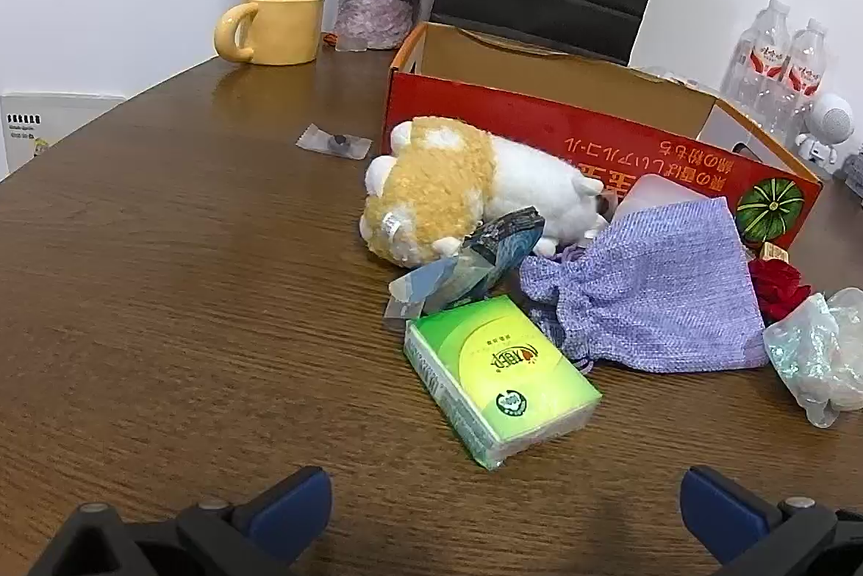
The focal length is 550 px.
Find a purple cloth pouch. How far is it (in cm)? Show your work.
Location: (651, 292)
Endpoints: (617, 214), (657, 373)
Span in the image = sqrt((657 - 617)**2 + (373 - 214)**2) = 164 px
Real span ~ 8.0 cm
Distance = focal length * real span / span in the image = 550 * 8.0 / 164 = 26.8 cm
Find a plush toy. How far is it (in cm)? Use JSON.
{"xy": [467, 189], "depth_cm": 25.6}
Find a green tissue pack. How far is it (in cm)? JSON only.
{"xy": [504, 380], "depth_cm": 19.8}
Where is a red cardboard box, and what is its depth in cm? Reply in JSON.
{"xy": [585, 137], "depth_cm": 34.0}
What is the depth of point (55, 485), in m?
0.134
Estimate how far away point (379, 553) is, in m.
0.157
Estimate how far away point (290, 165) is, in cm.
33.5
